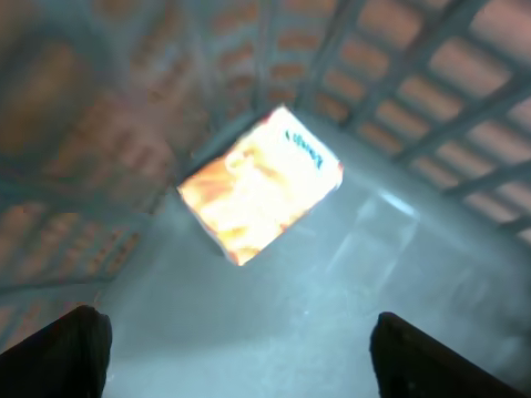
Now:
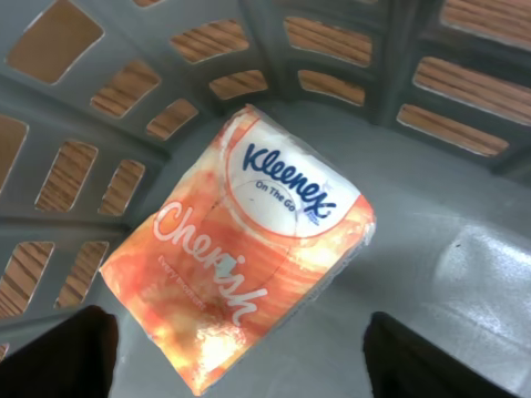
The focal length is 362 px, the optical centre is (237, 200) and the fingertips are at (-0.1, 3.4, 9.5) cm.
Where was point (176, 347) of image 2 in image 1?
[231, 238]
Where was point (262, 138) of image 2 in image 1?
[291, 123]
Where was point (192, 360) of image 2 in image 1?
[239, 246]
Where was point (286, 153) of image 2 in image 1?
[303, 134]
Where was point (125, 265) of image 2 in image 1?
[203, 186]
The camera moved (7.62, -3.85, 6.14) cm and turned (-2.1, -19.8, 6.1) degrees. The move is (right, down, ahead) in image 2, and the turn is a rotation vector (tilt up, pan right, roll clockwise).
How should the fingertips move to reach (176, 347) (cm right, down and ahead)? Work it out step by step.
Same point in image 1: (231, 238)
Lens distortion: small
With the camera's turn undone = (231, 238) rotated by (2.1, 19.8, -6.1) degrees = (364, 220)
Shift in x = 364 - 176 = 188 px
Pixels from centre = 364 - 237 = 127 px
Depth = (focal length × move right - pixels from centre × move ahead) / shift = (362 × 7.62 - 127 × 6.14) / 188 = (2758.44 - 779.78) / 188 = 1978.66 / 188 = 10.5 cm
Right of the camera = (x - centre x) × depth / focal length = (176 - 237) × 10.5 / 362 = -1.8 cm
Down from the camera = (y - centre y) × depth / focal length = (347 - 200) × 10.5 / 362 = 4.3 cm
Offset = (right, down, depth) - fingertips = (-1.8, 4.3, 10.5) - (-0.1, 3.4, 9.5) = (-1.7, 0.9, 1.0) cm
Is that point where the fingertips would close? maybe
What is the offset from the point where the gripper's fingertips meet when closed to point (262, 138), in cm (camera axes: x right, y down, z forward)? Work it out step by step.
Same point in image 1: (291, 123)
Lens distortion: small
With the camera's turn undone = (291, 123) rotated by (2.1, 19.8, -6.1) degrees = (422, 86)
Shift in x = 422 - 262 = 160 px
Pixels from centre = 422 - 237 = 185 px
Depth = (focal length × move right - pixels from centre × move ahead) / shift = (362 × 7.62 - 185 × 6.14) / 160 = (2758.44 - 1135.9) / 160 = 1622.54 / 160 = 10.1 cm
Right of the camera = (x - centre x) × depth / focal length = (262 - 237) × 10.1 / 362 = 0.7 cm
Down from the camera = (y - centre y) × depth / focal length = (138 - 200) × 10.1 / 362 = -1.7 cm
Offset = (right, down, depth) - fingertips = (0.7, -1.7, 10.1) - (-0.1, 3.4, 9.5) = (0.8, -5.1, 0.6) cm
Is that point where the fingertips would close? no
